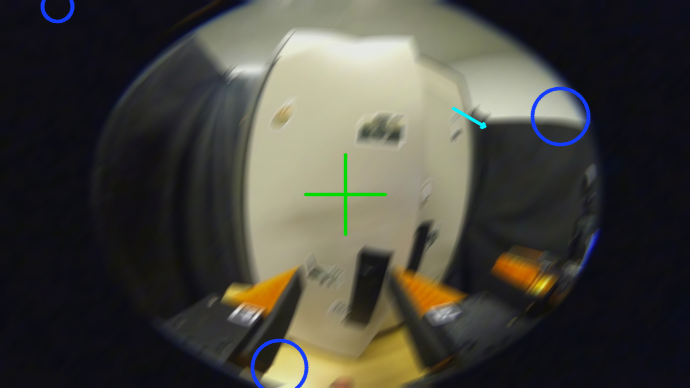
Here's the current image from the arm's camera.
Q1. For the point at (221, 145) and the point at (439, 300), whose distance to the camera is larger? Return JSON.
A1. {"answer": "point at (221, 145)"}

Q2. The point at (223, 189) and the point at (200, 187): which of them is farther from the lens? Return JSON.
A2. {"answer": "point at (223, 189)"}

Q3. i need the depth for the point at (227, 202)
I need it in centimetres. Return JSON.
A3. {"answer_cm": 72.1}

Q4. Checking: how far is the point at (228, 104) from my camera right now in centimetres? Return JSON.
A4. {"answer_cm": 63.0}

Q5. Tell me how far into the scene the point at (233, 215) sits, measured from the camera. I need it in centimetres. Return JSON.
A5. {"answer_cm": 73.5}

